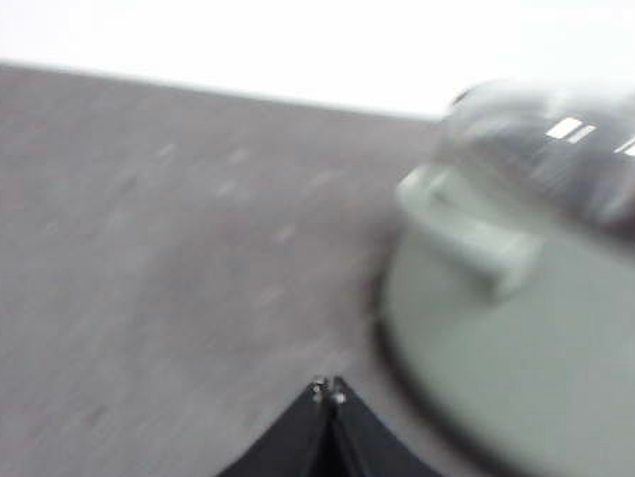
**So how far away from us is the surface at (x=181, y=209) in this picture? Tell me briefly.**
From where the picture was taken, the surface at (x=181, y=209) is about 50.9 cm away.

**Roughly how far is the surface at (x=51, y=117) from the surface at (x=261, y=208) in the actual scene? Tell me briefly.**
Measured in 3D, the distance from the surface at (x=51, y=117) to the surface at (x=261, y=208) is 24.0 cm.

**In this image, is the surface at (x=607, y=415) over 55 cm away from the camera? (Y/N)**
N

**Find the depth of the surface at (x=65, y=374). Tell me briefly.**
In this image, the depth of the surface at (x=65, y=374) is roughly 32.0 cm.

